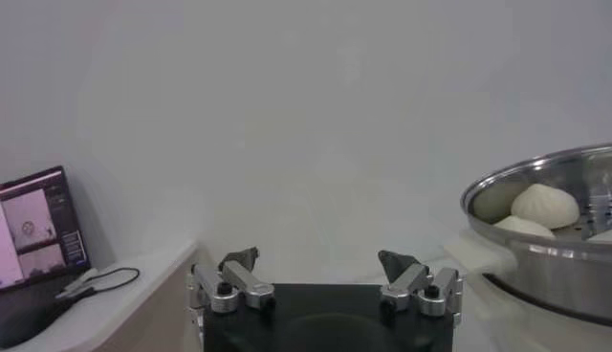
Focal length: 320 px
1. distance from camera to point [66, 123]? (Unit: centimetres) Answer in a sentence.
The z-distance from the camera to point [66, 123] is 72.1 centimetres.
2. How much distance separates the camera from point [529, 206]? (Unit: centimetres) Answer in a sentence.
Along the camera's viewing axis, point [529, 206] is 41.8 centimetres out.
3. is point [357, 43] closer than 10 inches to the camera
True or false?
false
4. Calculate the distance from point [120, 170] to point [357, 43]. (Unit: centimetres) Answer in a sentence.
The straight-line distance between point [120, 170] and point [357, 43] is 60.2 centimetres.
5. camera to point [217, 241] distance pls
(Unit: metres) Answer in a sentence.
Measured from the camera, point [217, 241] is 0.733 metres away.
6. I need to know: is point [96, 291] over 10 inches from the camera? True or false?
true
